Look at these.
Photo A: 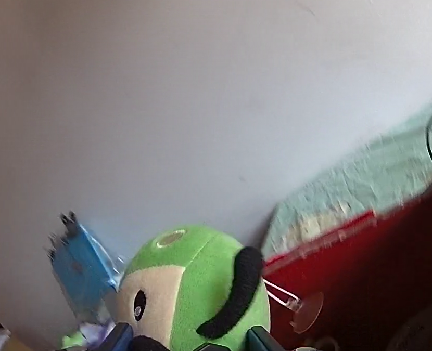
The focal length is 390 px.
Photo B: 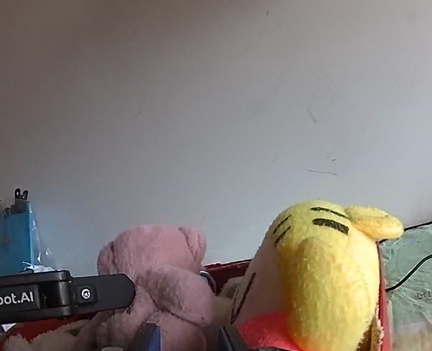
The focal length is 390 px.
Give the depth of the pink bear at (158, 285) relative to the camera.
Around 19.1 centimeters.
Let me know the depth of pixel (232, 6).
Around 66.1 centimeters.
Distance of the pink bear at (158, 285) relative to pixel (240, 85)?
Around 54.7 centimeters.
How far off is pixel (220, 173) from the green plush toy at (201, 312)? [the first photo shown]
Around 62.5 centimeters.
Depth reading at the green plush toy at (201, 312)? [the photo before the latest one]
Around 12.9 centimeters.
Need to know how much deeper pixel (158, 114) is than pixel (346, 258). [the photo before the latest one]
Around 48.8 centimeters.
